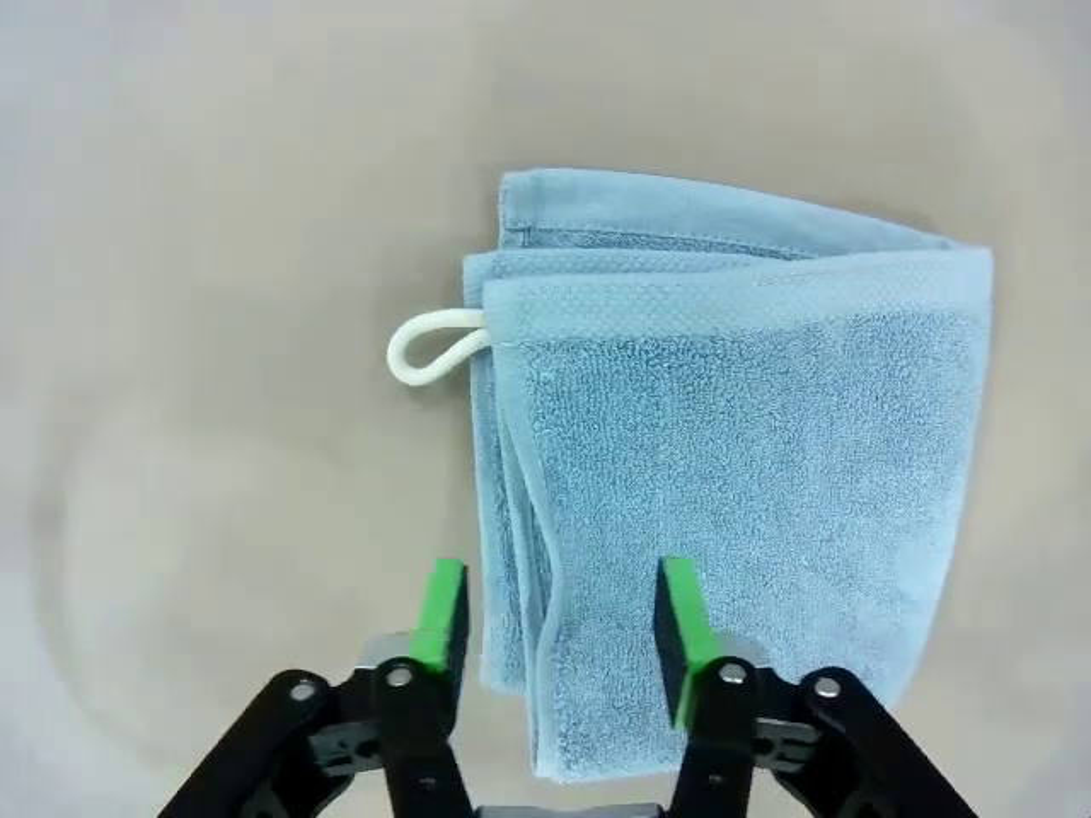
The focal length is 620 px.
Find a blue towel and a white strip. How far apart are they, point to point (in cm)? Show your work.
Blue towel: at (728, 379), depth ≈ 17.7 cm
White strip: at (445, 319), depth ≈ 18.1 cm
Difference in the image plane ≈ 8.5 cm
Depth difference = 18.1 - 17.7 = 0.4 cm
Distance = √(difference in the image plane² + depth difference²) = √(8.5² + 0.4²) = 8.5 cm
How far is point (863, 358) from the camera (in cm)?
17.1
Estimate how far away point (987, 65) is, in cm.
16.1
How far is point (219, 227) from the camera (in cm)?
17.9
